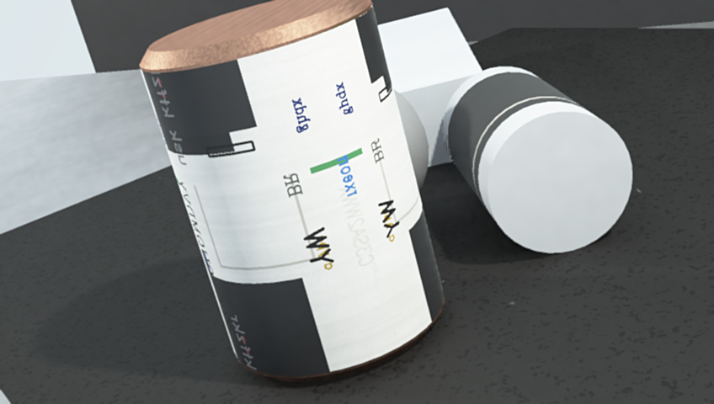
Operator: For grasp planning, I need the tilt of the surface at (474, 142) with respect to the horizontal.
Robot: 57 degrees
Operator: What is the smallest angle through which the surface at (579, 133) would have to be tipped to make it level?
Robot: 90 degrees
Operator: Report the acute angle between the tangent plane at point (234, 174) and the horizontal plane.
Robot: 90 degrees
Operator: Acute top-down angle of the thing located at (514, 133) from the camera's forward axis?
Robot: 1 degree
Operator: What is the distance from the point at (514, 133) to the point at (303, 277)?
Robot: 9 cm
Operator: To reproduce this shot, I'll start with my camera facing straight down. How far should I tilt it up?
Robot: 71 degrees
